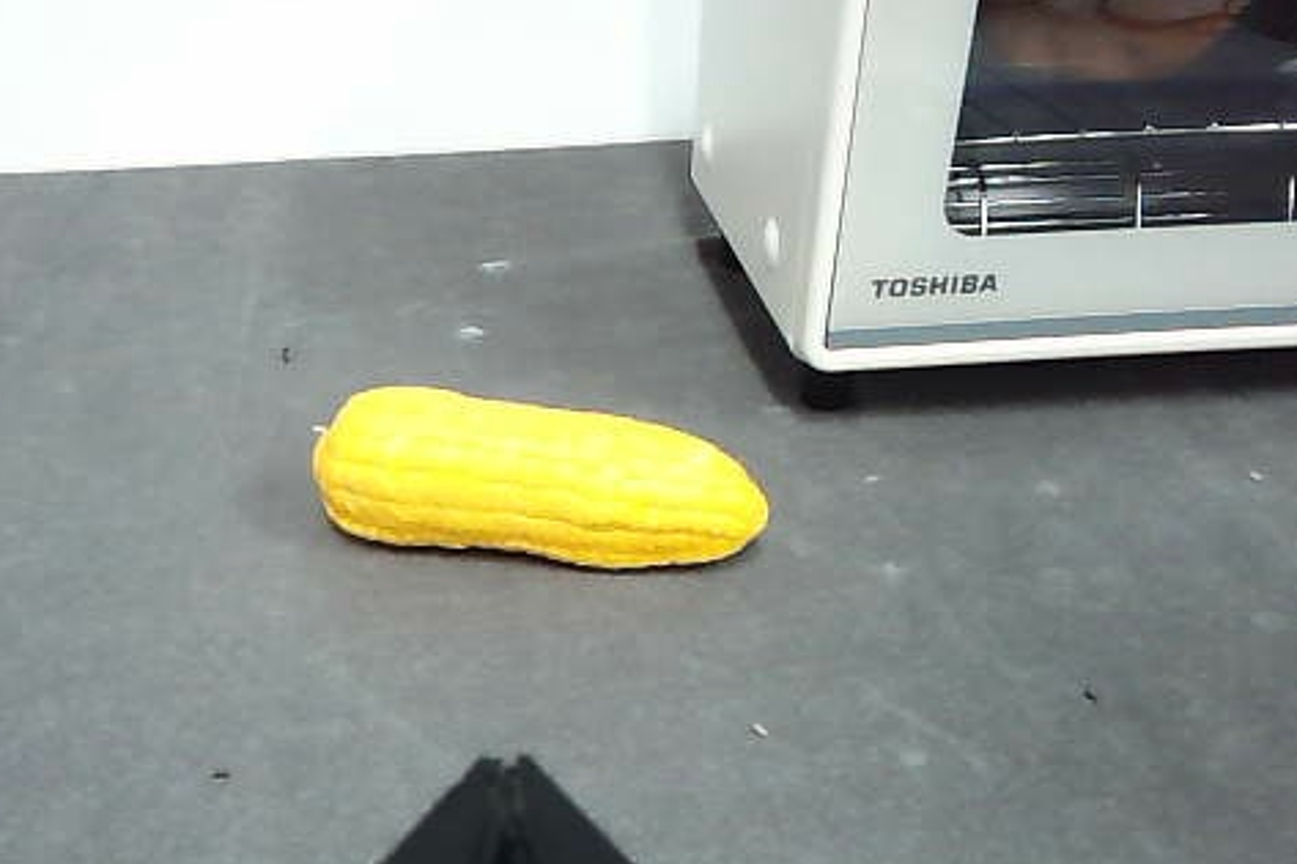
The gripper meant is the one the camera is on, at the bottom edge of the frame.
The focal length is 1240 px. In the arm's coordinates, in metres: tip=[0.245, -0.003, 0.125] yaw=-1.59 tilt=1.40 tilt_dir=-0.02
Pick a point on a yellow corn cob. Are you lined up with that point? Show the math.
Yellow corn cob: at (538, 475)
Where the gripper would land if it went straight down: below the picture
Offset right in the picture: about 0.009 m
Offset up in the picture: about 0.223 m
Picture right, in the arm's axes = (cos(yaw), sin(yaw)) = (cos(-1.59), sin(-1.59)) = (-0.019, -1.000)
Picture up, in the arm's axes = (-sin(yaw), cos(yaw)) = (1.000, -0.019)
Move = offset right * picture right + offset up * picture up = 0.009 * (-0.019, -1.000) + 0.223 * (1.000, -0.019) = (0.223, -0.013) m
Goal = tip + move = (0.245, -0.003) + (0.223, -0.013) = (0.468, -0.016) m
Distance to move = sqrt(0.223^2 + (-0.013)^2) = 0.223 m
Lined up (within 0.02 m)? 0.223 >= 0.02, so no
